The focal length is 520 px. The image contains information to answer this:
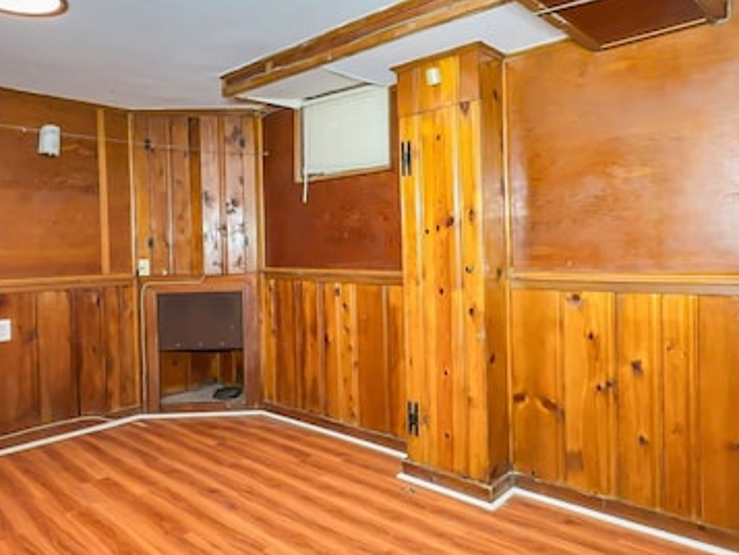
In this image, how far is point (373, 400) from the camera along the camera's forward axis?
130 inches

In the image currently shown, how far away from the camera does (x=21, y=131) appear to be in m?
3.38

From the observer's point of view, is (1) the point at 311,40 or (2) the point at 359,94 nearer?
(1) the point at 311,40

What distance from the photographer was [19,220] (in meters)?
3.42

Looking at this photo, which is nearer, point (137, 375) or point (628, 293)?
point (628, 293)

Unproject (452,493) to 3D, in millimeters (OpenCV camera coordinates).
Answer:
(415, 1060, 2581)

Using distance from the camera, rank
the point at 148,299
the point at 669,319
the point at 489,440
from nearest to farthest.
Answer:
1. the point at 669,319
2. the point at 489,440
3. the point at 148,299

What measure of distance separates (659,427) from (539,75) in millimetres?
1653

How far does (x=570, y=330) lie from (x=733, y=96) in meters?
1.14

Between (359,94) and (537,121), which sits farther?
(359,94)

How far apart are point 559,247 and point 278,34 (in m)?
1.70

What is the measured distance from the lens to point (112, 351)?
12.6 ft

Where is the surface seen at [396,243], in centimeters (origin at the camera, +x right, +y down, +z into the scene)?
(17, -22, 317)

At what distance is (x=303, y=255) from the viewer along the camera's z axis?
369cm

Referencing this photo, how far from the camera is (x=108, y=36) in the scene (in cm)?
250

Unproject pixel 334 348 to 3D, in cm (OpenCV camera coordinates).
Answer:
(-23, 47, 352)

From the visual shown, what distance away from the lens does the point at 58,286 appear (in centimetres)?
358

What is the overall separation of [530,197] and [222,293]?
8.13ft

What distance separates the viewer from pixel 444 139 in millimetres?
2534

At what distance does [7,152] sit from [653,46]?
3706mm

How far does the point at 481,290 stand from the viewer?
2.46m

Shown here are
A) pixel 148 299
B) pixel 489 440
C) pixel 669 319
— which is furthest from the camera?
pixel 148 299

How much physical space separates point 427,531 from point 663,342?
1.27 m
